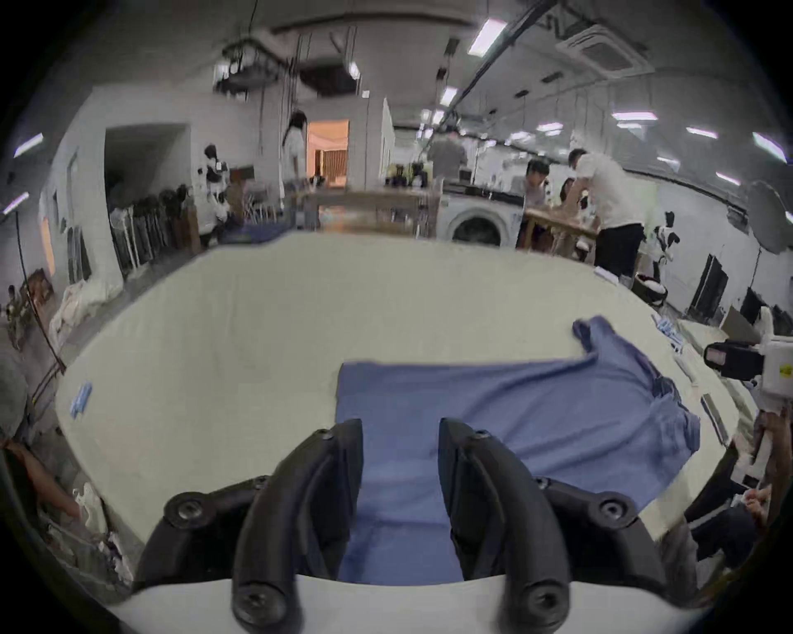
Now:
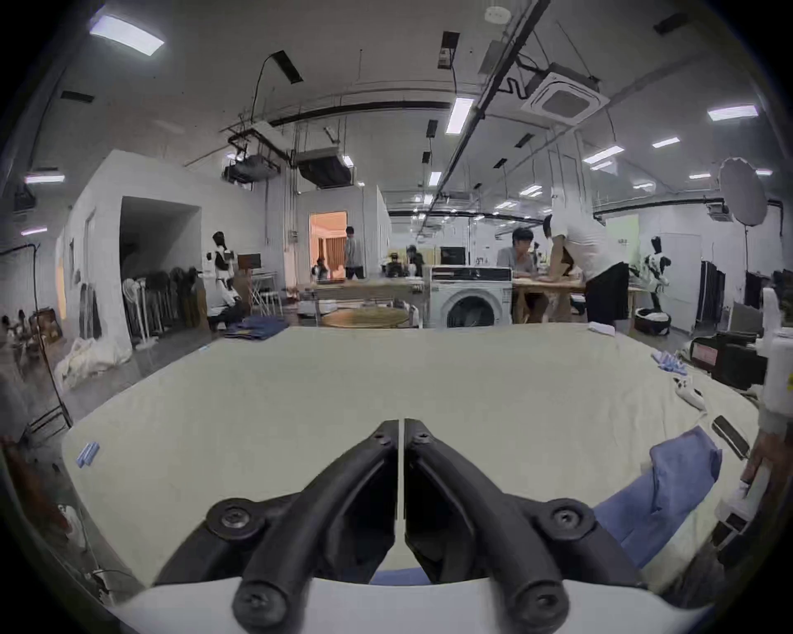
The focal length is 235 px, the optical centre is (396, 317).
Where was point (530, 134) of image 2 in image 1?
[560, 73]
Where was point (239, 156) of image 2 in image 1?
[233, 68]
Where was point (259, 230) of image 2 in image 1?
[253, 142]
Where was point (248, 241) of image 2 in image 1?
[241, 153]
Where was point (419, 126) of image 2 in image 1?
[437, 42]
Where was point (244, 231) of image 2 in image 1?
[237, 144]
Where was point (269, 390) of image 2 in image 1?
[273, 293]
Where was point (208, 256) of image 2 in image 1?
[199, 171]
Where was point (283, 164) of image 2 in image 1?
[282, 72]
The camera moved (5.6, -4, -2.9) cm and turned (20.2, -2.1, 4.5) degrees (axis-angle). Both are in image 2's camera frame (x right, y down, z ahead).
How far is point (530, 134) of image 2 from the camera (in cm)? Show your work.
In image 1: (560, 73)
Lens distortion: too large to triangulate
Estimated depth ≈ 510.3 cm
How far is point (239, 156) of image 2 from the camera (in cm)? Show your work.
In image 1: (233, 68)
Lens distortion: too large to triangulate
Estimated depth ≈ 375.1 cm
